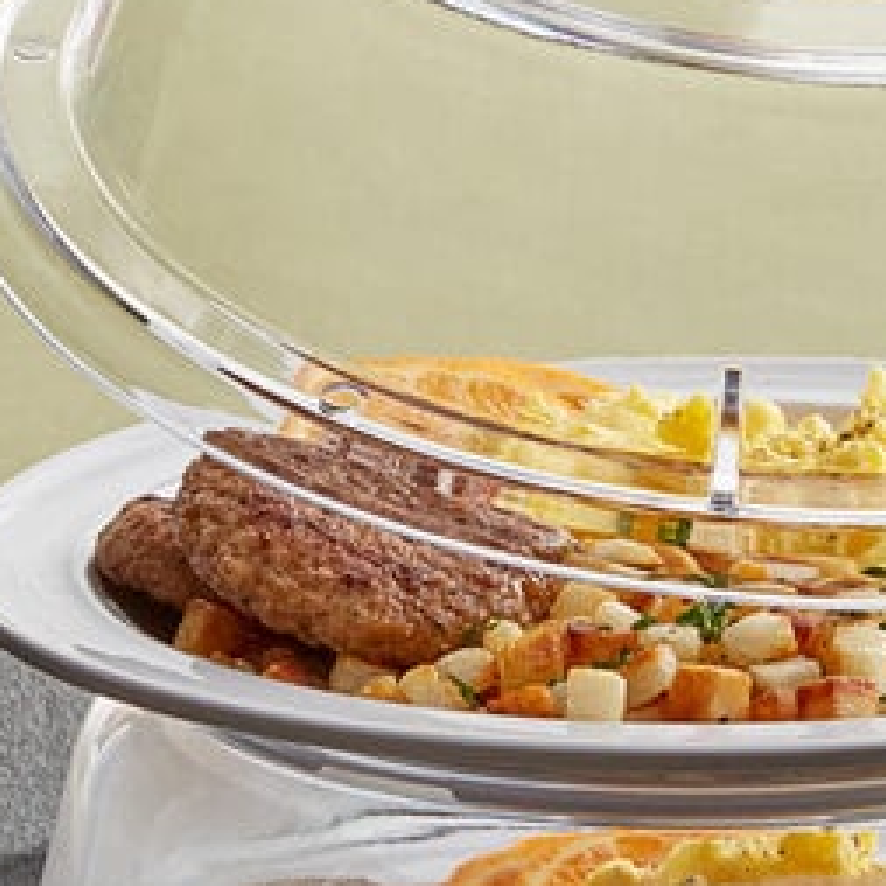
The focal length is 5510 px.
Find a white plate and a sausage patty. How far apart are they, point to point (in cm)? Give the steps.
White plate: pixel (527, 754), depth: about 89.7 cm
Sausage patty: pixel (358, 555), depth: about 94.6 cm
Difference across the image: about 4.2 cm
Depth difference = 94.6 - 89.7 = 4.9 cm
Distance = sqrt(difference across the image^2 + depth difference^2) = sqrt(4.2^2 + 4.9^2) = 6.5 cm
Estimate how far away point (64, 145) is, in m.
0.999
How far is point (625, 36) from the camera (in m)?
0.944
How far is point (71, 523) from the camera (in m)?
1.006
